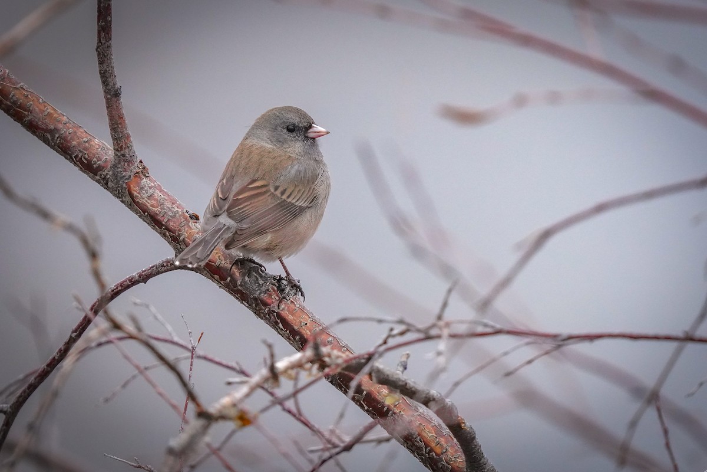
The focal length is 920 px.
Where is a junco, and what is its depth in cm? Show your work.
Location: (266, 192)
Endpoints: (202, 265), (311, 119)
Size in the image = √((311 − 202)² + (265 − 119)²) = 182 px
Actual size ≈ 12.0 cm
Distance = focal length × actual size ÷ size in the image = 920 × 12.0 ÷ 182 = 60.7 cm
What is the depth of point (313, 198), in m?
0.62
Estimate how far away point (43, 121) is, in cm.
48.7
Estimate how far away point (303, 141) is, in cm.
66.9
